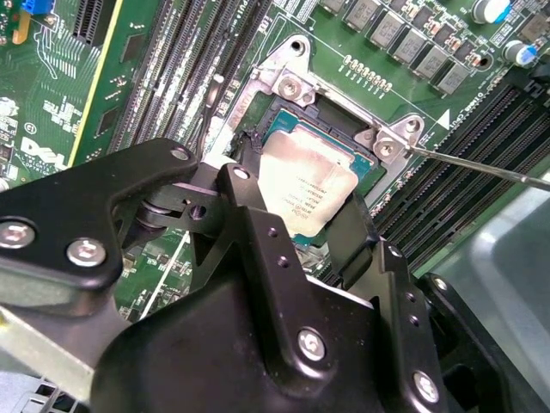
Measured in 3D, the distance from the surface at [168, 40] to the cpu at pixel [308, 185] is 78 millimeters.
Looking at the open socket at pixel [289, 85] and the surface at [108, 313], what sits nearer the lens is the surface at [108, 313].
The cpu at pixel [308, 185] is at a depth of 146 millimeters.
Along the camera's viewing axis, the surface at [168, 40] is 125 millimeters out.
